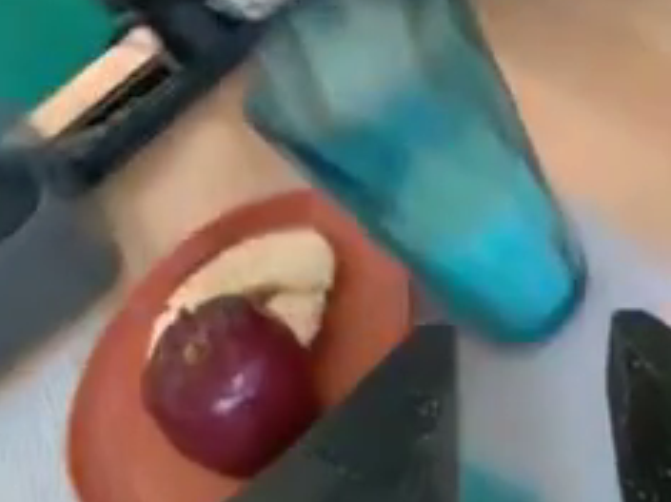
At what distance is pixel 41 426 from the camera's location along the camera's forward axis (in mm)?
574

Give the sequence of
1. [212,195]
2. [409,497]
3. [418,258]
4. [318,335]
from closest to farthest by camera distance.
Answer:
[409,497] < [418,258] < [318,335] < [212,195]

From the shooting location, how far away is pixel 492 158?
32.6 centimetres

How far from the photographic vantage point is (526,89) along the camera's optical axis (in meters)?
0.506

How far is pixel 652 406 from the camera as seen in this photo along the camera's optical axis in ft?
0.303

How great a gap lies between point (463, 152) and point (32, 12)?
1671 millimetres

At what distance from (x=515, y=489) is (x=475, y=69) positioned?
16.5 centimetres

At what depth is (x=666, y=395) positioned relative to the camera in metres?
0.086

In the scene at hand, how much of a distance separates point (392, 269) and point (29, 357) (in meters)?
0.278

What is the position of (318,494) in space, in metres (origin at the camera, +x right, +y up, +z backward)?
(-0.001, -0.016, -0.063)

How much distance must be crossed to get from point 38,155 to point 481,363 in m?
0.387

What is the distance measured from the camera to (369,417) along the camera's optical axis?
76 mm

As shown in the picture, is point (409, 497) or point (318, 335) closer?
point (409, 497)

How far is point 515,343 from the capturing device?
406mm

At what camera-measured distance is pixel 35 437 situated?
57.0 centimetres

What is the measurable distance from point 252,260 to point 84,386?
0.111 meters

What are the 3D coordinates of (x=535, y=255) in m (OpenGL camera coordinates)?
(0.081, -0.002, -0.366)

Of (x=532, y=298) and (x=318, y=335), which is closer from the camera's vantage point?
(x=532, y=298)

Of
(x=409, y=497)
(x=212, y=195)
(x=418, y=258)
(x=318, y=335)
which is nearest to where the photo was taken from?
(x=409, y=497)

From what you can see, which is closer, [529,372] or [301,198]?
[529,372]

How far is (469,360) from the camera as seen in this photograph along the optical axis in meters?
0.416

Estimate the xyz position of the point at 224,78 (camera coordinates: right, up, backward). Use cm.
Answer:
(-8.2, 13.1, -70.8)

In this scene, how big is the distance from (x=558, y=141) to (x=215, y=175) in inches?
10.14
